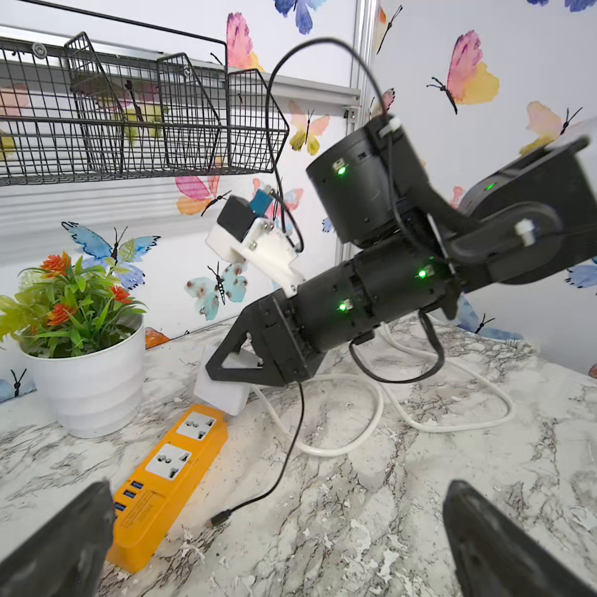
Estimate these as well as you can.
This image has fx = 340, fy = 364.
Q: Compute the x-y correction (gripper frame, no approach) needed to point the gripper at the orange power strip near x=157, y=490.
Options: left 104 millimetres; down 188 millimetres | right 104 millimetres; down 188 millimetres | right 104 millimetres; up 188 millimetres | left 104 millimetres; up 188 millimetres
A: left 104 millimetres; down 188 millimetres
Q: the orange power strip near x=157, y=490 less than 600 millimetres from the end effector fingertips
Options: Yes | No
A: Yes
